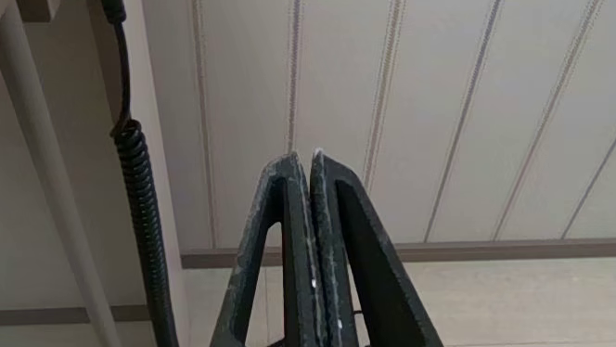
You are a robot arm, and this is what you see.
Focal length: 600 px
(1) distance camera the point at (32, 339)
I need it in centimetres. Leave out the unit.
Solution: 103.3
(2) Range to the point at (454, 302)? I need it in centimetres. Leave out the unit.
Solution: 113.8
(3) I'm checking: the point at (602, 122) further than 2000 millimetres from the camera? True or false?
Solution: false
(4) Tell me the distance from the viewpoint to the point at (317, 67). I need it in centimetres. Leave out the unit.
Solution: 86.5
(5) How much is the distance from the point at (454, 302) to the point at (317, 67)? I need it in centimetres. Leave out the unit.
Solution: 54.4
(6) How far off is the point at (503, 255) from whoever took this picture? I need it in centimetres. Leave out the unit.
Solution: 120.0
